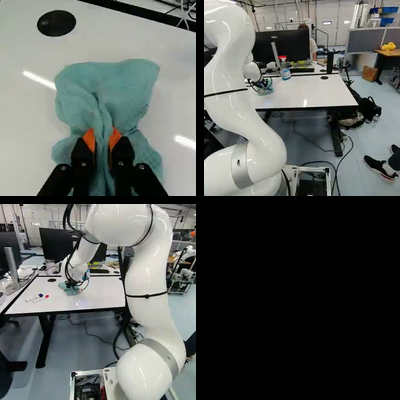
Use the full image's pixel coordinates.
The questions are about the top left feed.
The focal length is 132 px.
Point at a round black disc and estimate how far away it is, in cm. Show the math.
Position in the image: (56, 23)
Edges: (37, 23), (75, 23)
Apparent size = 75 − 37 = 38 px
True size ≈ 9.0 cm
Distance = focal length × true size / apparent size = 132 × 9.0 / 38 = 31.3 cm
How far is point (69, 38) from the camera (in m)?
0.291
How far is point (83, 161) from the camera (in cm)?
11.7
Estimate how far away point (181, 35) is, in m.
0.293
